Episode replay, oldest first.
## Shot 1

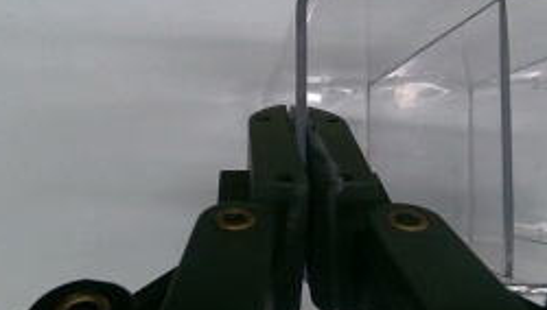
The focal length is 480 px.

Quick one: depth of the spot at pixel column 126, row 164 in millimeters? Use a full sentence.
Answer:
Looking through the camera, the spot at pixel column 126, row 164 is about 184 millimeters away.
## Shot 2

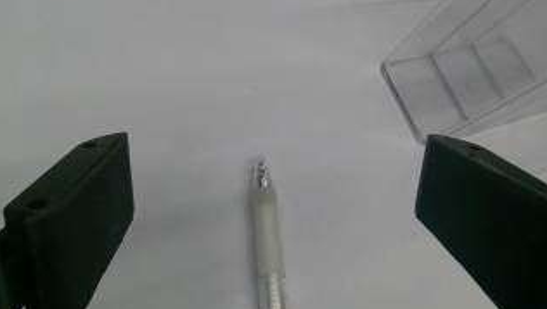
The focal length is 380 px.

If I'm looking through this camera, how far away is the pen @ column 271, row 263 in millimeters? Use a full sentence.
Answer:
The z-distance from the camera to the pen @ column 271, row 263 is 167 millimeters.
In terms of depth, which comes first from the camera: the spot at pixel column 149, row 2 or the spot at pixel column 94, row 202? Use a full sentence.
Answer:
Comparing the spot at pixel column 149, row 2 with the spot at pixel column 94, row 202, the nearer to the camera is the spot at pixel column 94, row 202.
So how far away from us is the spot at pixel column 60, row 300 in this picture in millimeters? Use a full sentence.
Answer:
The camera's distance to the spot at pixel column 60, row 300 comes out to 66 millimeters.
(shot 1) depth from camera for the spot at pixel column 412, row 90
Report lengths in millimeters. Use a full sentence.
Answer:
The camera is separated from the spot at pixel column 412, row 90 by 217 millimeters.
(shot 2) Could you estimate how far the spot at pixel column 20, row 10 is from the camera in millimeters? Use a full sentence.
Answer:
Seen from the camera, the spot at pixel column 20, row 10 lies at a depth of 175 millimeters.
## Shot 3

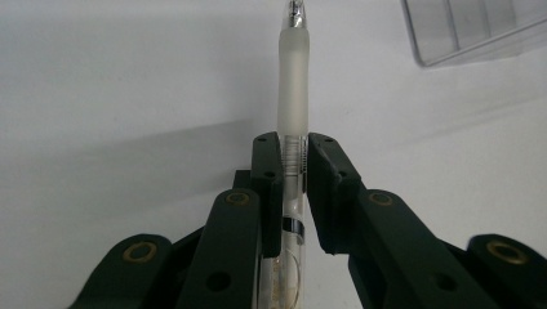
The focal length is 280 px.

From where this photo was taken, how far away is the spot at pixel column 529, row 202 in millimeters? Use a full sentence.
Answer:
The range from the camera to the spot at pixel column 529, row 202 is 216 millimeters.
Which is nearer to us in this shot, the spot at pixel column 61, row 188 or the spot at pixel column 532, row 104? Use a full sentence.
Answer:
In the comparison between the spot at pixel column 61, row 188 and the spot at pixel column 532, row 104, the closer to the camera is the spot at pixel column 61, row 188.
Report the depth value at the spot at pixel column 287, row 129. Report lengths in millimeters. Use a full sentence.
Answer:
Measured from the camera, the spot at pixel column 287, row 129 is 100 millimeters away.
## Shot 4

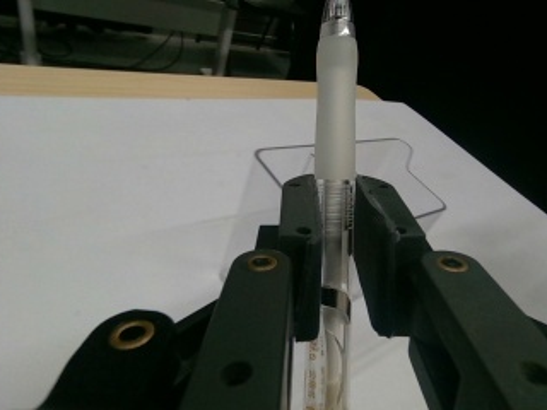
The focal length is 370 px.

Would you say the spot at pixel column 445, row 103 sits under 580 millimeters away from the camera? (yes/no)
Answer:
no
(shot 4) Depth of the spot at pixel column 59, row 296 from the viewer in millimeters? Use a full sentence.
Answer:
The spot at pixel column 59, row 296 is at a depth of 220 millimeters.
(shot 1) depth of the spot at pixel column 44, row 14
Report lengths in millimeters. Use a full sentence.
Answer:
Measured from the camera, the spot at pixel column 44, row 14 is 197 millimeters away.
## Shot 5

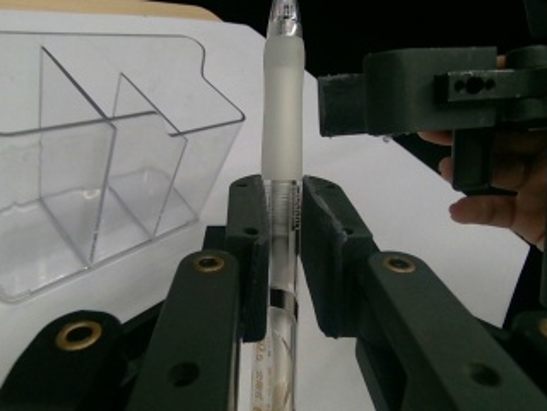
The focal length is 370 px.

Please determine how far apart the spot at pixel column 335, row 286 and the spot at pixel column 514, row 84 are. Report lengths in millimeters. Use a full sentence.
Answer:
A string stretched from the spot at pixel column 335, row 286 to the spot at pixel column 514, row 84 would measure 81 millimeters.
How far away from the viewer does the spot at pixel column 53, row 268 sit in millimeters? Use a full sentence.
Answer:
The estimated depth of the spot at pixel column 53, row 268 from the camera is 177 millimeters.
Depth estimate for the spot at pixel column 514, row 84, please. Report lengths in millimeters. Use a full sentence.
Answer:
The range from the camera to the spot at pixel column 514, row 84 is 109 millimeters.
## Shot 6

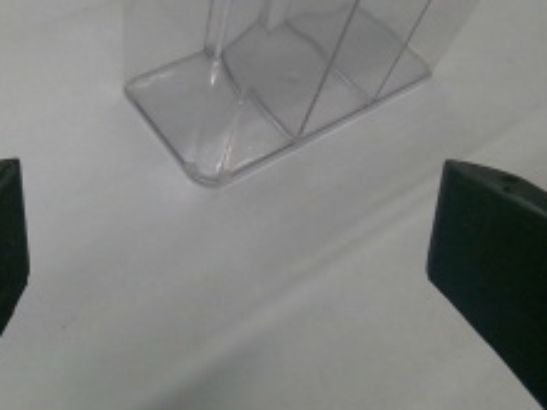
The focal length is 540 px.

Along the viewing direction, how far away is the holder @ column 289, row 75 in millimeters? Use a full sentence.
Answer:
In camera coordinates, the holder @ column 289, row 75 has a depth of 167 millimeters.
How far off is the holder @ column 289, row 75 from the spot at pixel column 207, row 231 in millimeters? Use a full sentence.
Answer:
The segment joining the spot at pixel column 207, row 231 and the holder @ column 289, row 75 has a length of 57 millimeters.
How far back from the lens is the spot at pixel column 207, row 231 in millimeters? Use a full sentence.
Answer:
The picture puts the spot at pixel column 207, row 231 at a depth of 179 millimeters.
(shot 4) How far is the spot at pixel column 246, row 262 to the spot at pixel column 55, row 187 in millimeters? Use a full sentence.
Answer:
The vector from the spot at pixel column 246, row 262 to the spot at pixel column 55, row 187 has a length of 254 millimeters.
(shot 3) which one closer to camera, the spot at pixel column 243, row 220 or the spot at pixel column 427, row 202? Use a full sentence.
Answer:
Of the spot at pixel column 243, row 220 and the spot at pixel column 427, row 202, nearest the camera position is the spot at pixel column 243, row 220.
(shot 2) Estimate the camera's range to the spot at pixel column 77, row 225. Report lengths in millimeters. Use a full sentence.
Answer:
Looking through the camera, the spot at pixel column 77, row 225 is about 70 millimeters away.
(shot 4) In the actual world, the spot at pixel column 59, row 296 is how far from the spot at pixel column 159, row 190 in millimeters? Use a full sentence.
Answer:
The spot at pixel column 59, row 296 and the spot at pixel column 159, row 190 sit about 109 millimeters from each other.
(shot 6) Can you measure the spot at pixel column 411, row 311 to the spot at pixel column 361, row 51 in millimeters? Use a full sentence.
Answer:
The real-world distance between the spot at pixel column 411, row 311 and the spot at pixel column 361, row 51 is approximately 86 millimeters.
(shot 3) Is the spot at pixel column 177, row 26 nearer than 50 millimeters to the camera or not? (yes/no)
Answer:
no
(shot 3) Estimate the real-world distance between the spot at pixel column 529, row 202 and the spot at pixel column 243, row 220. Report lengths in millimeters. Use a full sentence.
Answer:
The Euclidean distance from the spot at pixel column 529, row 202 to the spot at pixel column 243, row 220 measures 256 millimeters.
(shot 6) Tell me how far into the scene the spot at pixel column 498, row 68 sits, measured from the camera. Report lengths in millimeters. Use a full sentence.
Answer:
Looking through the camera, the spot at pixel column 498, row 68 is about 260 millimeters away.
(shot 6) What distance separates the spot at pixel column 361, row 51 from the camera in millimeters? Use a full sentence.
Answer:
Looking through the camera, the spot at pixel column 361, row 51 is about 184 millimeters away.
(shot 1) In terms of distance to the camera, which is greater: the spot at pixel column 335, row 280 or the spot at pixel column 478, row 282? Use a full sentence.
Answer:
Between the spot at pixel column 478, row 282 and the spot at pixel column 335, row 280, the one that lies farther from the camera is the spot at pixel column 335, row 280.
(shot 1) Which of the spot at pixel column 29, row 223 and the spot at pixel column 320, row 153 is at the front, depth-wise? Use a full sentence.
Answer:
The spot at pixel column 29, row 223 and the spot at pixel column 320, row 153 differ in depth, and the closer of them is the spot at pixel column 320, row 153.
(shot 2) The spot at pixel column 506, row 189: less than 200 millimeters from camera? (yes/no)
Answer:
yes
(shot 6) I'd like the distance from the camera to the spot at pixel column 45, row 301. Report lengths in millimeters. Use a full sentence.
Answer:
Measured from the camera, the spot at pixel column 45, row 301 is 153 millimeters away.
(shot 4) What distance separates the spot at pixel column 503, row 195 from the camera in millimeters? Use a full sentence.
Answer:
The camera sees the spot at pixel column 503, row 195 at a depth of 485 millimeters.
